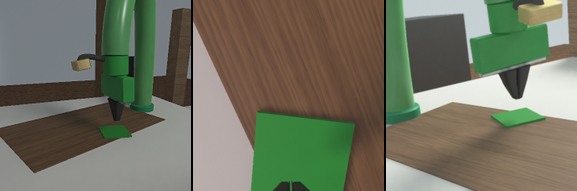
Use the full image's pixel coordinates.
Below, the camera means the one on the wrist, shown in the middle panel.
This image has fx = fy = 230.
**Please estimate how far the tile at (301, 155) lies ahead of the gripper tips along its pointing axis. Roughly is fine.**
Around 3 cm forward.

